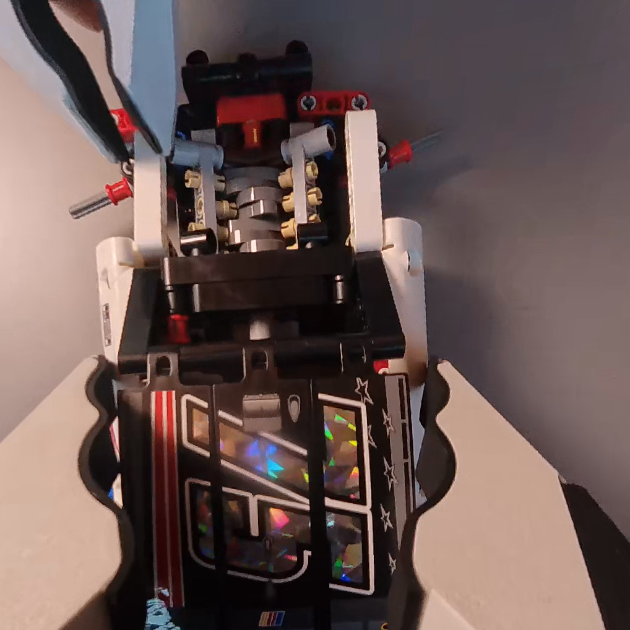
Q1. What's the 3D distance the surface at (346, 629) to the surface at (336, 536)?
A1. 1 inch.

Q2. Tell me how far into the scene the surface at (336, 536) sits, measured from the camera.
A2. 5 inches.

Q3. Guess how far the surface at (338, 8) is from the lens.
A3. 8 inches.

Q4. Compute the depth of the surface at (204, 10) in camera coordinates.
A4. 8 inches.

